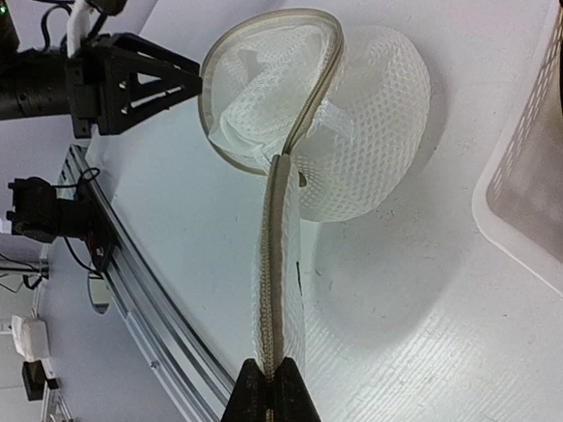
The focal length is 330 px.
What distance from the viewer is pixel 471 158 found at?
206mm

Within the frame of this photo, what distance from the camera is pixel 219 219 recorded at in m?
0.338

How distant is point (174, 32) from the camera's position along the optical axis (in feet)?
1.482

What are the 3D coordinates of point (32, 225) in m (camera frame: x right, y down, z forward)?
(-0.355, 0.022, 0.381)

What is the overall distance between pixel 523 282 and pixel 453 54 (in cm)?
17.5

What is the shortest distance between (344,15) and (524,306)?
0.943 ft

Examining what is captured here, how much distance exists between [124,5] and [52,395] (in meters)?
0.832

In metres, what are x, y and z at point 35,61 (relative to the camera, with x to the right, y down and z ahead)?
(-0.196, -0.119, 0.195)

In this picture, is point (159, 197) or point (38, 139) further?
point (38, 139)

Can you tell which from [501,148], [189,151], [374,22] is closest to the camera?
[501,148]

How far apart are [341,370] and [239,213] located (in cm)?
17.4

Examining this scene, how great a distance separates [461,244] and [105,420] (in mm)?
597

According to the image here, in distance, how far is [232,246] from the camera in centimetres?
32.5

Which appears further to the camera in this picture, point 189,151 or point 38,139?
point 38,139

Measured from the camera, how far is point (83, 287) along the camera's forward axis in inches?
20.03

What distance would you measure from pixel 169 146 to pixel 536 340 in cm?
43.4

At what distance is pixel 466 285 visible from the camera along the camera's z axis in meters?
0.199

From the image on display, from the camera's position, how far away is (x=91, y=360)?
1.572 ft

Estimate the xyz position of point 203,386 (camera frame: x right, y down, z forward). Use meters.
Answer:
(-0.082, 0.187, 0.313)

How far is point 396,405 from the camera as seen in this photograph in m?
0.213

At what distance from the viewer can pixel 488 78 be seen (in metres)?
0.199

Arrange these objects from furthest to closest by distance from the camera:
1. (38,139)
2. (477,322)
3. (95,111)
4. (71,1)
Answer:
(38,139), (71,1), (95,111), (477,322)
